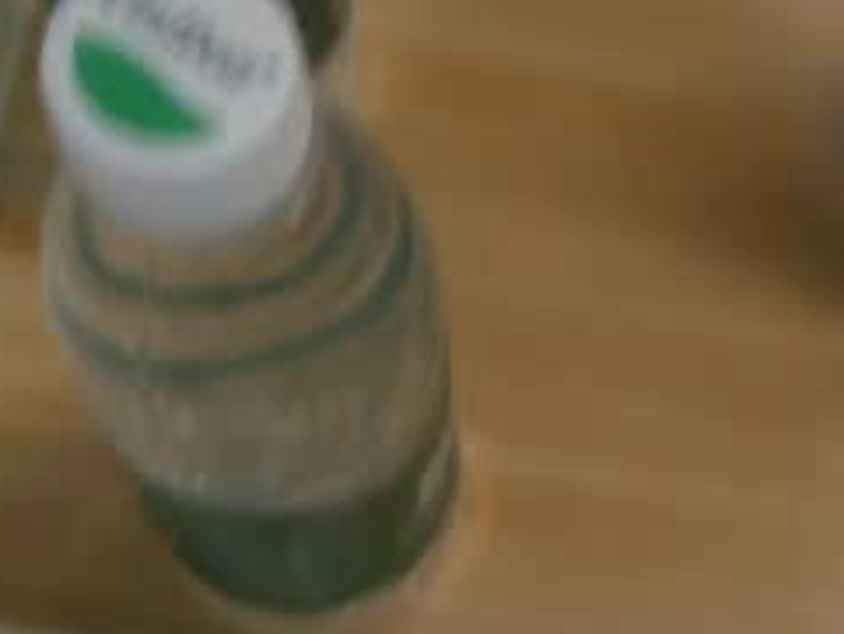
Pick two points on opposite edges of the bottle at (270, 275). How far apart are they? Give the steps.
Real size: about 5.4 cm
Edge pixels: (83, 369), (412, 205)
Size in pixels = sqrt((412 - 83)^2 + (369 - 205)^2) = 368 px
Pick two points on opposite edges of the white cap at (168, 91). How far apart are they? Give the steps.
Real size: about 3.2 cm
Edge pixels: (43, 91), (309, 91)
Size in pixels = 309 - 43 = 266 px
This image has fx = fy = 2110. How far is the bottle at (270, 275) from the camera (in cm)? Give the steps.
Depth = focal length * real size / size in pixels = 2110 * 5.4 / 368 = 31.0 cm
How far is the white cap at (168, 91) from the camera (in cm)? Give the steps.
Depth = focal length * real size / size in pixels = 2110 * 3.2 / 266 = 25.4 cm
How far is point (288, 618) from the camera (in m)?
0.41
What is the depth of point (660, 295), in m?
0.47
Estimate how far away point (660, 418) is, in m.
0.46
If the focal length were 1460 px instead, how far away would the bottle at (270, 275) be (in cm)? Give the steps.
Depth = focal length * real size / size in pixels = 1460 * 5.4 / 368 = 21.4 cm
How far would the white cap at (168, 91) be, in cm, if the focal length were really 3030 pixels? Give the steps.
Depth = focal length * real size / size in pixels = 3030 * 3.2 / 266 = 36.5 cm
